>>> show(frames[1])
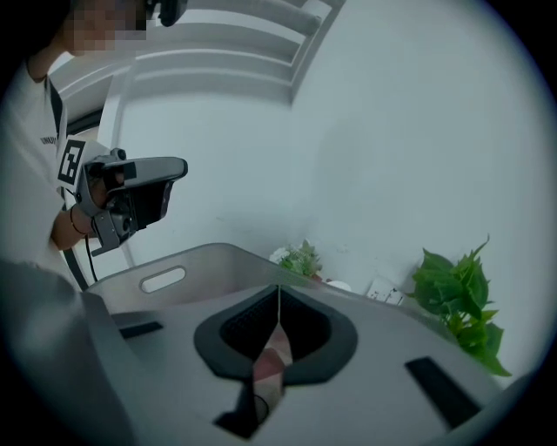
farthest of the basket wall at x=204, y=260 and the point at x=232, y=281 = the point at x=232, y=281
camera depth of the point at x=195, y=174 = 51 centimeters
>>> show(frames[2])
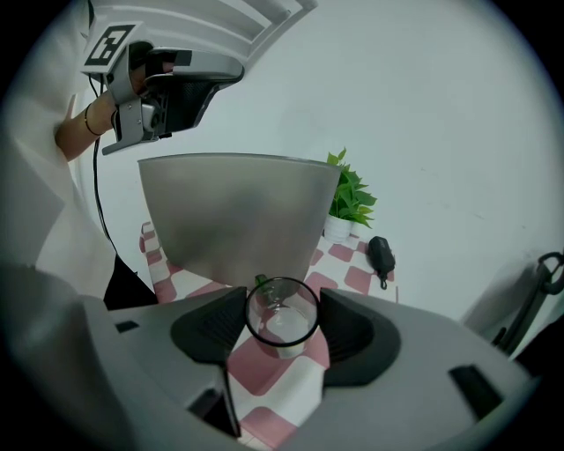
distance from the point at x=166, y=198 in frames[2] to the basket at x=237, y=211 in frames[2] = 12 centimeters
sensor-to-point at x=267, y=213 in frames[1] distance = 69 centimeters
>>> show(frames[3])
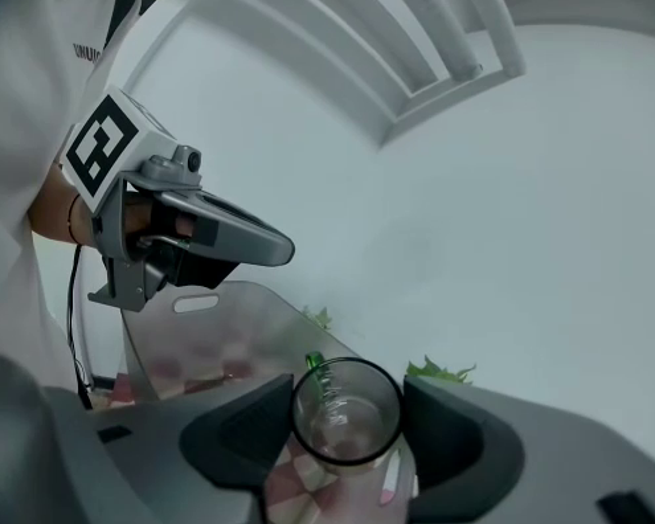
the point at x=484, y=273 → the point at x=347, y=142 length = 64 centimeters
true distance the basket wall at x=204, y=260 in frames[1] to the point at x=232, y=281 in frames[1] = 8 centimeters
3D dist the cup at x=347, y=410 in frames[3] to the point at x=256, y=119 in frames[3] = 75 centimeters
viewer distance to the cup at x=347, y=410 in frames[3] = 9 centimeters
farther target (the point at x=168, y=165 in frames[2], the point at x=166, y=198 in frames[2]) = the point at x=166, y=198 in frames[2]
